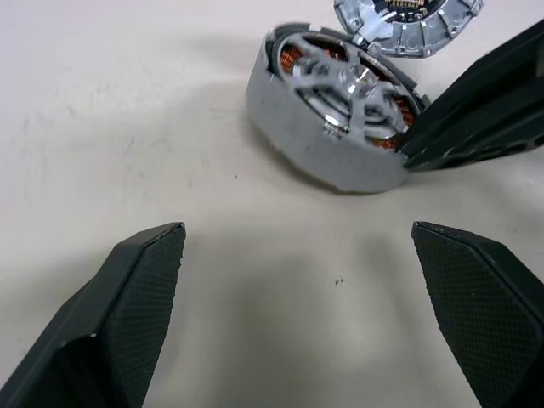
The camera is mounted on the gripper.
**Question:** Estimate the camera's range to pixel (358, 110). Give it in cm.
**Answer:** 13.9 centimetres

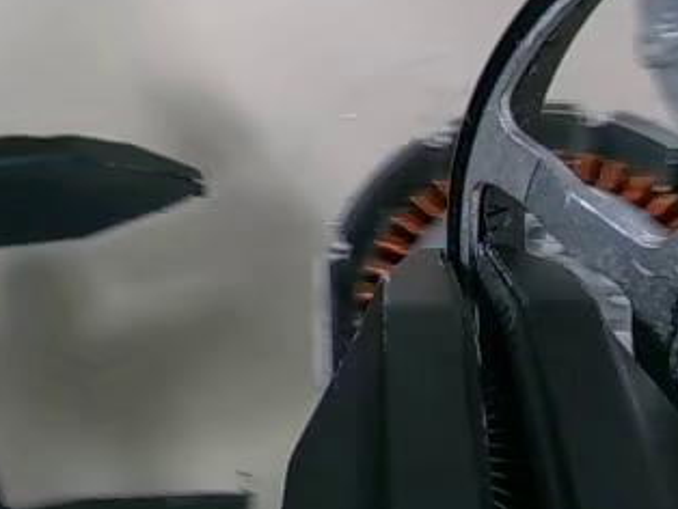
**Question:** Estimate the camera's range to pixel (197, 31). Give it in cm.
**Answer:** 25.0 centimetres

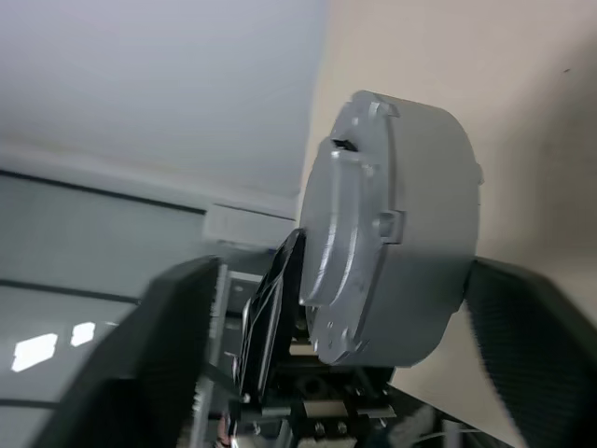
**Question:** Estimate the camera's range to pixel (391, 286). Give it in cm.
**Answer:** 8.1 centimetres

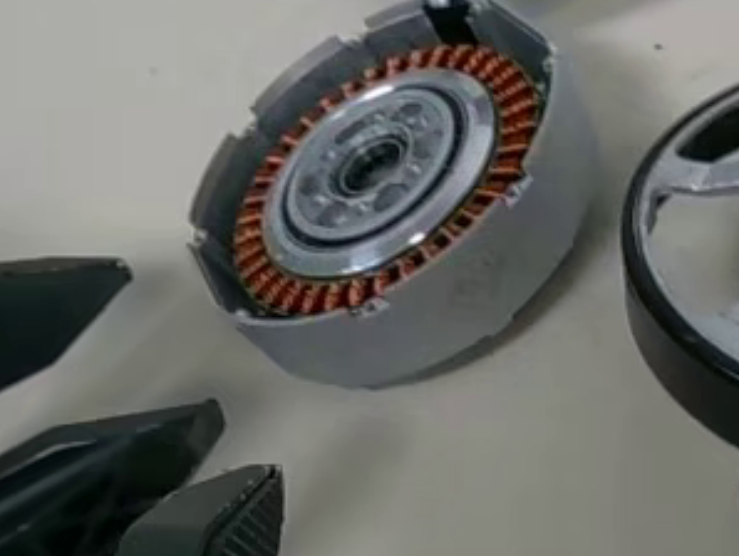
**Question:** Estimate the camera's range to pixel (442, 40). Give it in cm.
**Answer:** 24.1 centimetres

